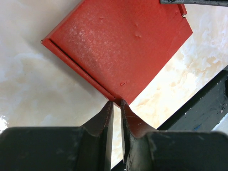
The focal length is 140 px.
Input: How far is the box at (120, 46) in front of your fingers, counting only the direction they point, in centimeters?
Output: 2.8 cm.
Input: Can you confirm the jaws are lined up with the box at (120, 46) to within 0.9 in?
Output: Nope.
